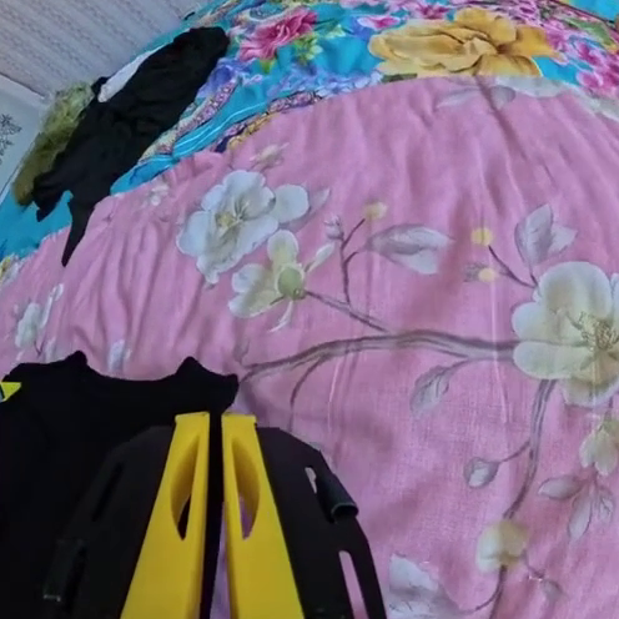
Judging by depth only, is pixel x=396, y=229 nearer to the viewer than pixel x=399, y=333? Answer yes or no.
No.
Please tell me the depth of pixel x=11, y=136 as seen from the camera. In centimeters, please.
105.4 centimeters.
Between pixel x=362, y=167 and pixel x=499, y=298, which is further from where the shot was taken?
Pixel x=362, y=167.
I'm trying to tell which is farther from the camera, pixel x=20, y=225 or pixel x=514, y=381.
Pixel x=20, y=225.
Estimate the distance that separates pixel x=514, y=381 and pixel x=20, y=225. In centimeters, please.
108.9 centimeters.
How far is pixel x=399, y=333 located from pixel x=11, y=136? In centimeters, please.
168.6 centimeters.
